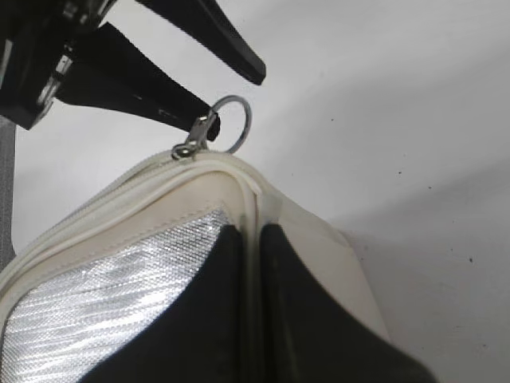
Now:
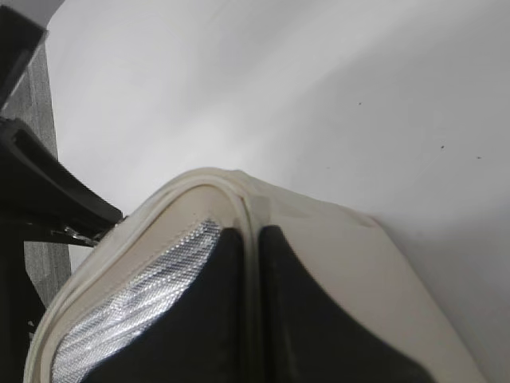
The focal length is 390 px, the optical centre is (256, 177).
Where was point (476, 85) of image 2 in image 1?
[462, 132]
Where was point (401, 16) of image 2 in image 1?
[406, 53]
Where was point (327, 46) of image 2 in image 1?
[332, 65]
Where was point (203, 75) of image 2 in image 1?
[203, 65]
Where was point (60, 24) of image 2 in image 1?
out of view
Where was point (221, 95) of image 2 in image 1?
[219, 88]
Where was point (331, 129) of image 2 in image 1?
[320, 144]
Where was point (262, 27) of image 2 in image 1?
[272, 32]
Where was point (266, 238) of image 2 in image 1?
on the gripper
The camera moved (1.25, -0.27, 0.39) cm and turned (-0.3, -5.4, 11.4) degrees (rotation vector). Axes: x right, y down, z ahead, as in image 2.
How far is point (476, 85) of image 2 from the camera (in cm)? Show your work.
Same point in image 1: (462, 132)
Lens distortion: small
With the camera's turn undone = (462, 132) rotated by (0.3, 5.4, -11.4) degrees = (497, 81)
Parallax in x = 497 - 476 = 21 px
Pixels from centre = 497 - 256 = 241 px
Depth = (focal length * move right - pixels from centre * move ahead) / parallax = (390 * 1.25 - 241 * 0.39) / 21 = (487.5 - 93.99) / 21 = 393.51 / 21 = 18.7 cm
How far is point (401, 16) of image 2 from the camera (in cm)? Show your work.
Same point in image 1: (406, 53)
Lens distortion: small
With the camera's turn undone = (406, 53) rotated by (0.3, 5.4, -11.4) degrees = (421, 14)
Parallax in x = 421 - 401 = 20 px
Pixels from centre = 421 - 256 = 165 px
Depth = (focal length * move right - pixels from centre * move ahead) / parallax = (390 * 1.25 - 165 * 0.39) / 20 = (487.5 - 64.35) / 20 = 423.15 / 20 = 21.2 cm
